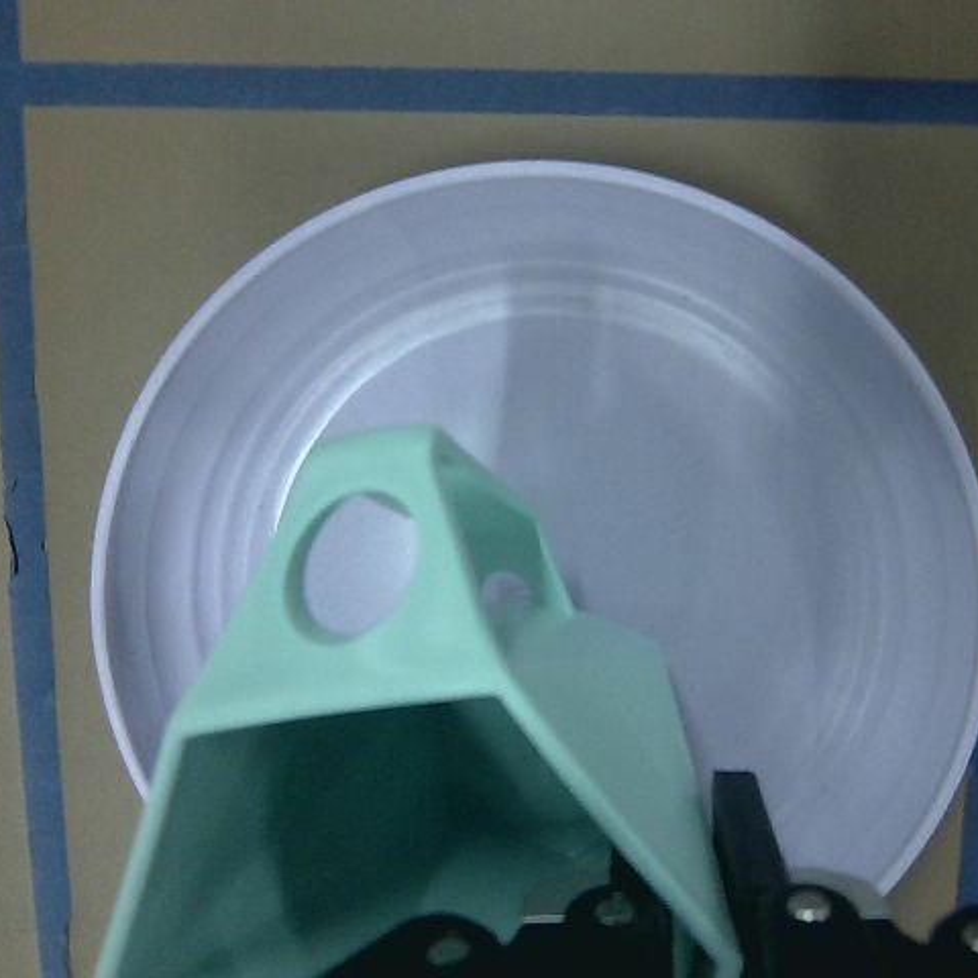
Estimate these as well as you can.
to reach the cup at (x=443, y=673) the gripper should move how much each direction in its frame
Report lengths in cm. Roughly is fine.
left: 4, up: 3, back: 2

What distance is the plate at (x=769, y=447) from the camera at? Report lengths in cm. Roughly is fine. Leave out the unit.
22

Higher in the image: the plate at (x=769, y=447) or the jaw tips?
the plate at (x=769, y=447)

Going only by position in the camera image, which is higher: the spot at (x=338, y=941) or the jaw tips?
the jaw tips

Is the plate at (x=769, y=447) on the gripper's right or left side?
right

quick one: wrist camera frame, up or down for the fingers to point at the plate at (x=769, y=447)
up

